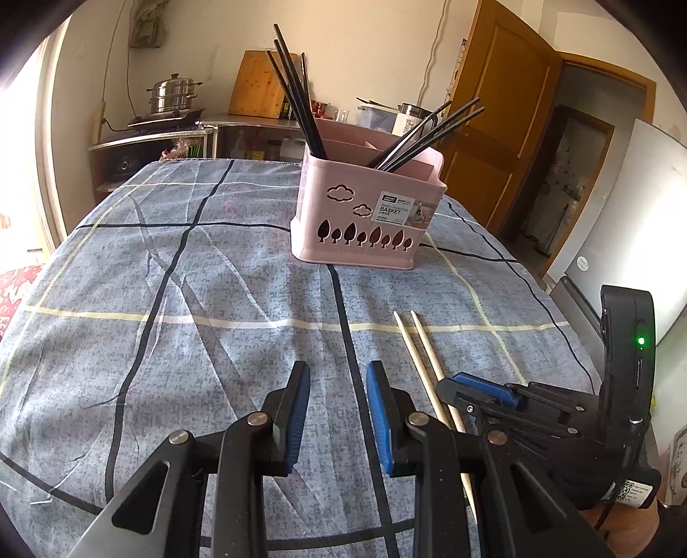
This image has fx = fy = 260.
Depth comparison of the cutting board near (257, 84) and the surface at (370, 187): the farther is the cutting board near (257, 84).
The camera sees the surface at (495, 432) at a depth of 6.4 centimetres.
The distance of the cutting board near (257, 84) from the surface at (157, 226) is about 139.8 centimetres.
